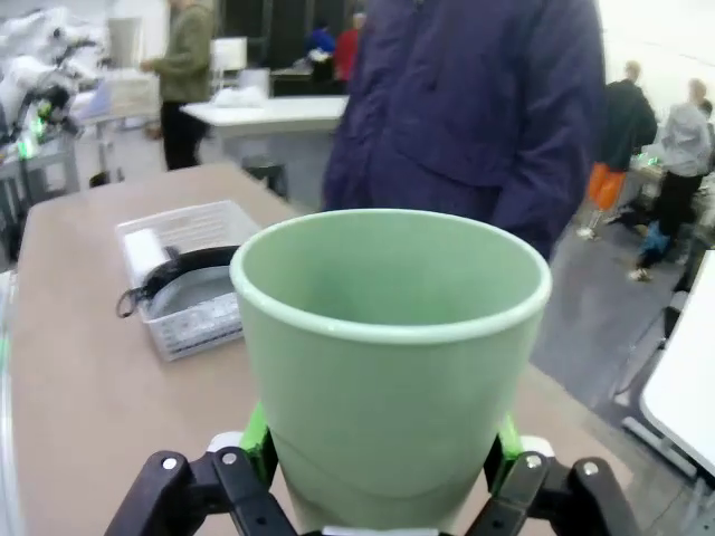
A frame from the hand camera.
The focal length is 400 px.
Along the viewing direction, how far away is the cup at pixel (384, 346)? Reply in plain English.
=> The depth is 0.064 meters.
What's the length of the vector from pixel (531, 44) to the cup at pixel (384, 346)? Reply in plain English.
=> The distance is about 0.565 meters.
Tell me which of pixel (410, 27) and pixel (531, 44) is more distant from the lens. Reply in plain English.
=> Pixel (410, 27) is the farther one.
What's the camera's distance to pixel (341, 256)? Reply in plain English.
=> Roughly 0.129 meters from the viewpoint.
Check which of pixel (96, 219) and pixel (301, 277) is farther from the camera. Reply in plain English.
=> The farther one is pixel (96, 219).
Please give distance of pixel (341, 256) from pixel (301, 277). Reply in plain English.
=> Just about 0.015 meters.
